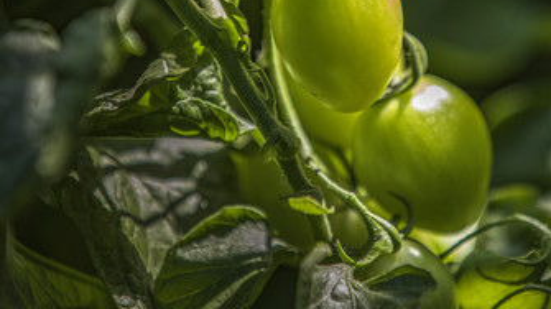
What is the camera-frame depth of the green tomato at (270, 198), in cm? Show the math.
Edge pixels: (248, 151), (302, 249)
True span across the view ≈ 2.7 cm
Span in pixels = √((302 - 248)² + (249 - 151)²) = 112 px
Focal length ≈ 2420 px
Depth = focal length × true span / span in pixels = 2420 × 2.7 / 112 = 58.3 cm
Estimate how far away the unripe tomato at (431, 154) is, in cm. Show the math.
Edge pixels: (426, 75), (427, 231)
True span across the view ≈ 3.6 cm
Span in pixels = √((427 - 426)² + (231 - 75)²) = 156 px
Depth = focal length × true span / span in pixels = 2420 × 3.6 / 156 = 55.8 cm
